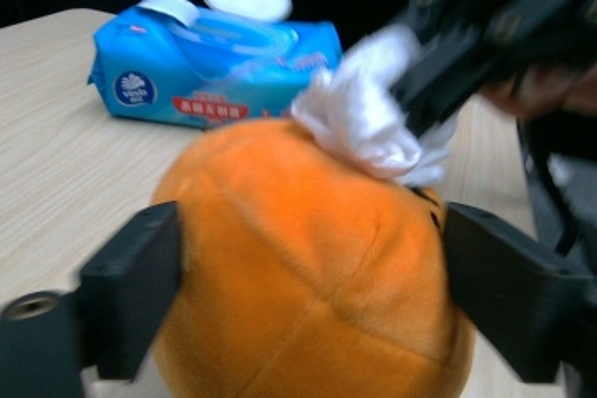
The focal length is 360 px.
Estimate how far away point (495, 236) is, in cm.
7.3
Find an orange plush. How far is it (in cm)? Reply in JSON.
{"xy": [314, 314], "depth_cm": 7.5}
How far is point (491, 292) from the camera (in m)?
0.073
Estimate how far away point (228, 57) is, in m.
0.271
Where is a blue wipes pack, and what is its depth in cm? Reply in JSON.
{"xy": [216, 70], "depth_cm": 26.8}
